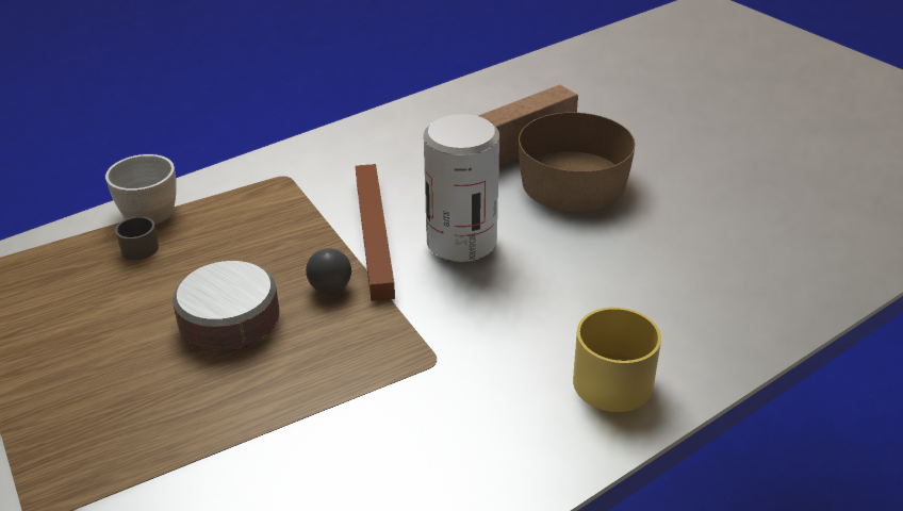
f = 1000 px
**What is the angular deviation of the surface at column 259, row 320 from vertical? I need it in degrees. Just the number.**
1

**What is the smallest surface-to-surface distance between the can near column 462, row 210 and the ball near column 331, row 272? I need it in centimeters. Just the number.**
8.2

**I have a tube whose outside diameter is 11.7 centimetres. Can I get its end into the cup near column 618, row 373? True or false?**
False

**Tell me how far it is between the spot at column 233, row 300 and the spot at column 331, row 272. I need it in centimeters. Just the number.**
8.7

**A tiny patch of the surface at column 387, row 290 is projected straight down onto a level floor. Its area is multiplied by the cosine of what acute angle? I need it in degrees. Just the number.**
90

